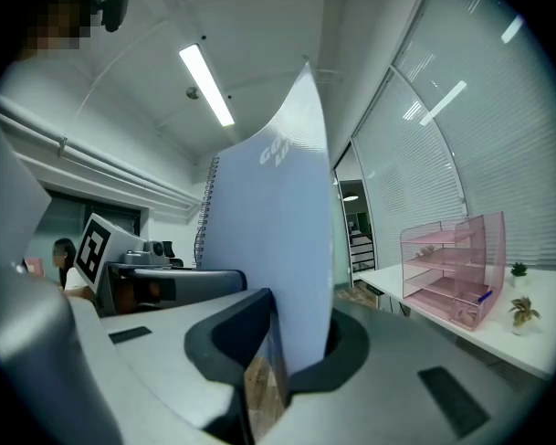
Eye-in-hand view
The depth of the spot at (199,161) is 2.89 m.
Along the camera's viewing axis, the spot at (367,163) is 1.40 m out.
From where the picture was taken, the spot at (335,208) is about 2.40 m away.
In camera coordinates, the spot at (223,283) has a depth of 0.11 m.
Of the spot at (193,168) and the spot at (173,125), the camera is closer to the spot at (173,125).
The 3D distance between the spot at (335,208) and the spot at (193,168) comes to 3.26 m.
